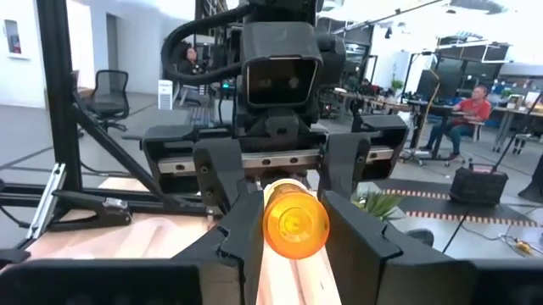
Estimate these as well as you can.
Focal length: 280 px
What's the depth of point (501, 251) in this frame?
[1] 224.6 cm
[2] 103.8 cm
[1] 224.6 cm
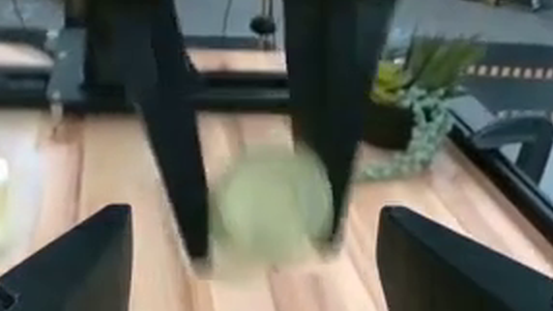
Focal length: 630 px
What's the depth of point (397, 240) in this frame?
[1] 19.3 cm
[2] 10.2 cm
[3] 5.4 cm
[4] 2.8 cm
[2] 10.2 cm
